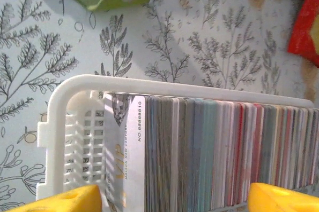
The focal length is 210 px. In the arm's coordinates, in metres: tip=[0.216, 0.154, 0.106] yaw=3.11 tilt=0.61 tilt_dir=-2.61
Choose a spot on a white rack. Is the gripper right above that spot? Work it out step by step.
White rack: at (69, 93)
Going straight down, the gripper lands at: (140, 165)
Offset right in the picture ≈ -0.034 m
Offset up in the picture ≈ 0.045 m
Picture right, in the arm's axes = (cos(yaw), sin(yaw)) = (cos(3.11), sin(3.11)) = (-1.000, 0.032)
Picture up, in the arm's axes = (-sin(yaw), cos(yaw)) = (-0.032, -1.000)
Move = offset right * picture right + offset up * picture up = -0.034 * (-1.000, 0.032) + 0.045 * (-0.032, -1.000) = (0.033, -0.046) m
Goal = tip + move = (0.216, 0.154) + (0.033, -0.046) = (0.249, 0.108) m
Distance to move = sqrt(0.033^2 + (-0.046)^2) = 0.057 m
Lined up (within 0.02 m)? 0.057 >= 0.02, so no
